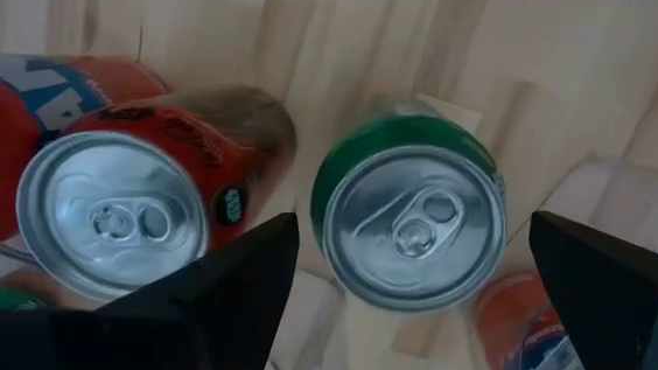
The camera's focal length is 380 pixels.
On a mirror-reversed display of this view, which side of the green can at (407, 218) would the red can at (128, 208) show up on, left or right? right
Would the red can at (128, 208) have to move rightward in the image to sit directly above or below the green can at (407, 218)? yes
